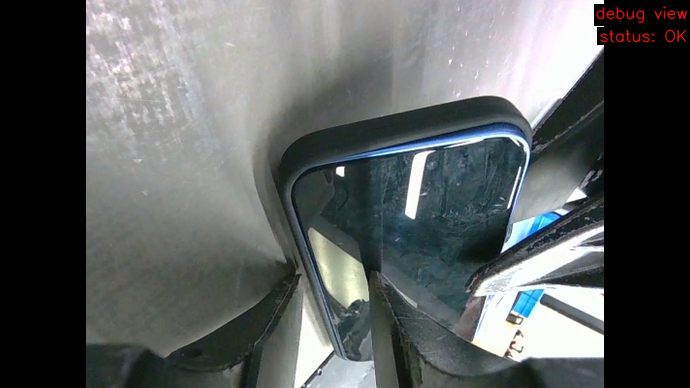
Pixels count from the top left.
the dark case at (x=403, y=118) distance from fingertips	6.9 centimeters
